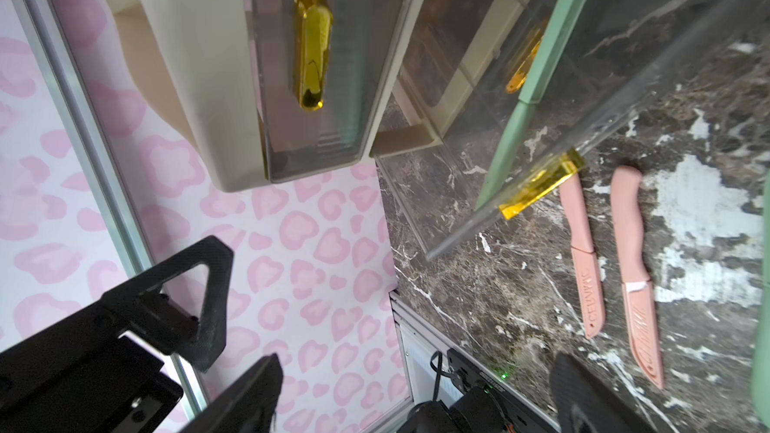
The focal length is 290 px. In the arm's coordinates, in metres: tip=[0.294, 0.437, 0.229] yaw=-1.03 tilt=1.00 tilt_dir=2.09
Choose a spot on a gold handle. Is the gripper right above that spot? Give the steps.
Gold handle: at (314, 17)
Where the gripper would land: (679, 210)
Error right in the image ≈ -0.071 m
Error up in the image ≈ 0.099 m
Image right, in the arm's axes = (cos(yaw), sin(yaw)) = (cos(-1.03), sin(-1.03)) = (0.515, -0.857)
Image up, in the arm's axes = (-sin(yaw), cos(yaw)) = (0.857, 0.515)
Move = error right · image right + error up · image up = -0.071 · (0.515, -0.857) + 0.099 · (0.857, 0.515) = (0.048, 0.112) m
Goal = tip + move = (0.294, 0.437) + (0.048, 0.112) = (0.342, 0.549) m
Length of the move = √(0.048² + 0.112²) = 0.122 m
Lined up (within 0.02 m)? 0.122 ≥ 0.02, so no
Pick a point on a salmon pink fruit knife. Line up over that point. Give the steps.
Salmon pink fruit knife: at (638, 292)
Where the gripper would land: (679, 210)
Error right in the image ≈ -0.004 m
Error up in the image ≈ -0.067 m
Image right, in the arm's axes = (cos(yaw), sin(yaw)) = (cos(-1.03), sin(-1.03)) = (0.515, -0.857)
Image up, in the arm's axes = (-sin(yaw), cos(yaw)) = (0.857, 0.515)
Move = error right · image right + error up · image up = -0.004 · (0.515, -0.857) + (-0.067) · (0.857, 0.515) = (-0.059, -0.031) m
Goal = tip + move = (0.294, 0.437) + (-0.059, -0.031) = (0.235, 0.406) m
Length of the move = √((-0.059)² + (-0.031)²) = 0.067 m
Lined up to begin with (within 0.02 m)? 0.067 ≥ 0.02, so no
